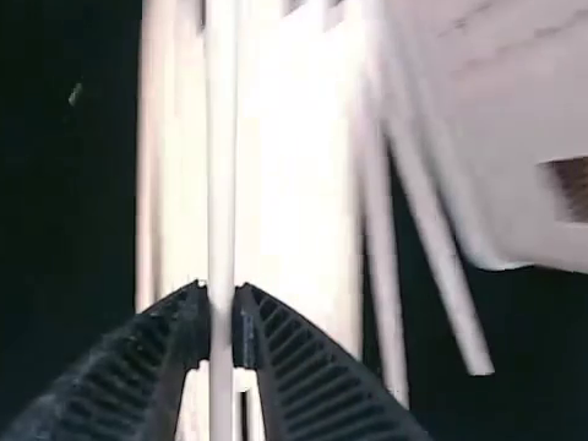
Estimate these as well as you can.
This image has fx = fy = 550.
more remote of the single wooden chopstick at (223, 126) and the spot at (257, 412): spot at (257, 412)
more remote of the spot at (316, 169) and the spot at (278, 410): spot at (316, 169)
depth at the spot at (129, 219) (millimetres): 214
camera-to-spot at (52, 178) distance (millimetres): 208
